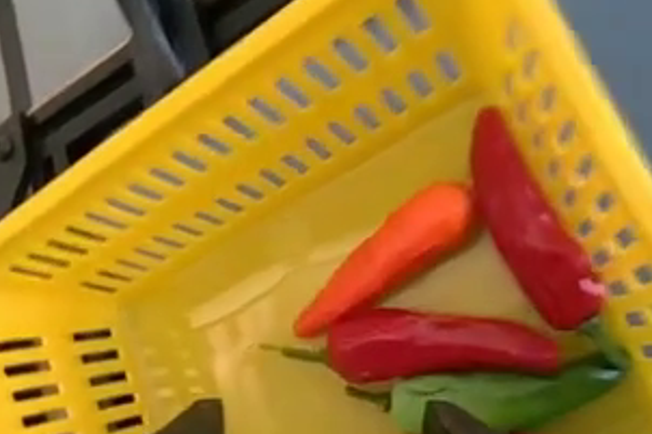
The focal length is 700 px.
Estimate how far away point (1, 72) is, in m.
1.591
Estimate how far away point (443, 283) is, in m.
0.177
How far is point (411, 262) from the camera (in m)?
0.174
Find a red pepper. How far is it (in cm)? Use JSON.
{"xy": [391, 344], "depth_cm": 17.3}
